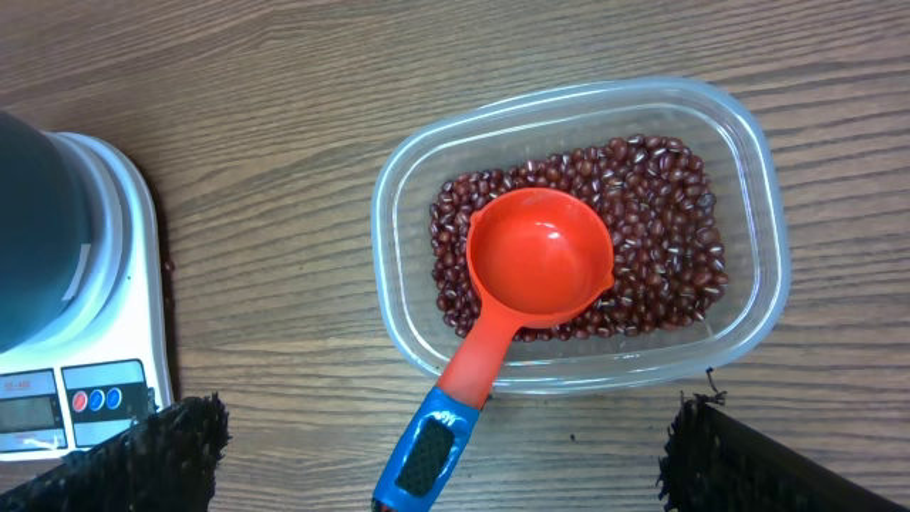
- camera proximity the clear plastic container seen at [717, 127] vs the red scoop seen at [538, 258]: The clear plastic container
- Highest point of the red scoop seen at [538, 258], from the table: 8.1 centimetres
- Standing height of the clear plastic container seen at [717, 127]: 7.5 centimetres
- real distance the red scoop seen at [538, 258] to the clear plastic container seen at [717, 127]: 8.9 centimetres
